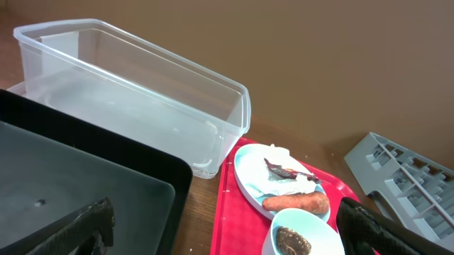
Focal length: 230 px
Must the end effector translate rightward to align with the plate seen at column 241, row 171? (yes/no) yes
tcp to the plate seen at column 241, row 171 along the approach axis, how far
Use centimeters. 22.6cm from the fingertips.
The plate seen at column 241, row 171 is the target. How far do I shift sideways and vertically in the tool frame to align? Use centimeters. The gripper should go 2.3cm right and 14.8cm down.
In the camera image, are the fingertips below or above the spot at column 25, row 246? In the camera image, the fingertips are above the spot at column 25, row 246.
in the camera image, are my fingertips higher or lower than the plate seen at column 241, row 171 The fingertips are lower in the camera image.
